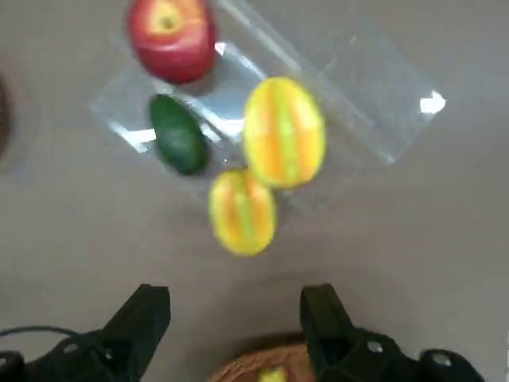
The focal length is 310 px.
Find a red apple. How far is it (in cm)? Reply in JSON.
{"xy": [171, 38], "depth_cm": 24.5}
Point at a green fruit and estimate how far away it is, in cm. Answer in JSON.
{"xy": [179, 144], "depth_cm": 33.0}
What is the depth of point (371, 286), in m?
0.453
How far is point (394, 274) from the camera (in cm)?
45.2
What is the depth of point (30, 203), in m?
0.409
